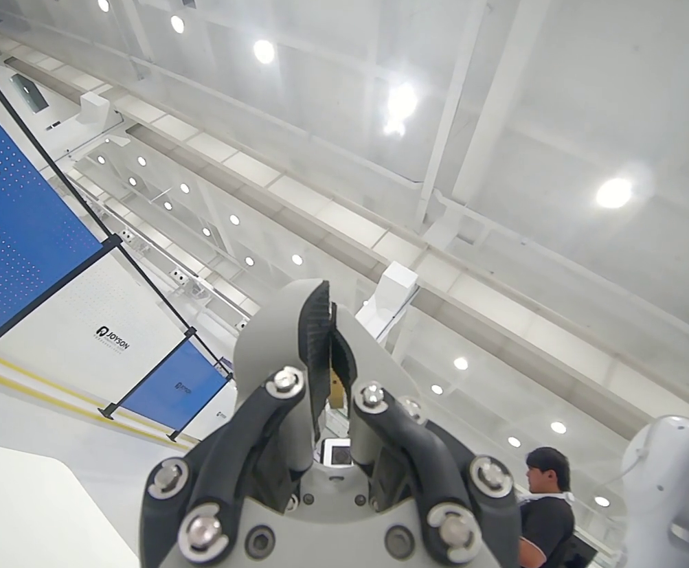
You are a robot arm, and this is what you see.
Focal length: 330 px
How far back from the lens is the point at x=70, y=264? 2108 mm
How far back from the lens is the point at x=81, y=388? 2650 mm
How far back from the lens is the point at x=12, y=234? 1748 mm
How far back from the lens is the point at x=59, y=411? 2219 mm
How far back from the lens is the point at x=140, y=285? 2651 mm
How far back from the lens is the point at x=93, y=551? 412 mm
